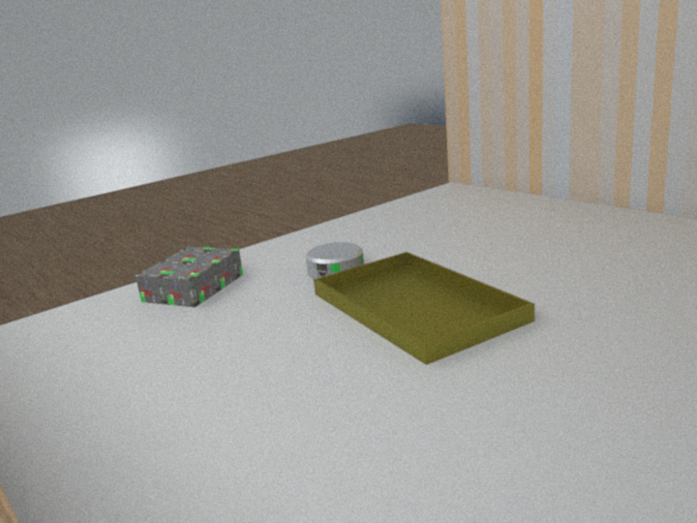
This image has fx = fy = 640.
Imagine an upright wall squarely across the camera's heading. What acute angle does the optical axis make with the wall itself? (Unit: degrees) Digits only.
70
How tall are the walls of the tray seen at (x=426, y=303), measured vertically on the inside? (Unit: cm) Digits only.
1.9
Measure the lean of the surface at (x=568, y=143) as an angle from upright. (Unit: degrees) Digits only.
0
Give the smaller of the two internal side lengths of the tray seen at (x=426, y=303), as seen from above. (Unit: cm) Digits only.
14.8
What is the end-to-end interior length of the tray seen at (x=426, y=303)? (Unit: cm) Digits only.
24.6
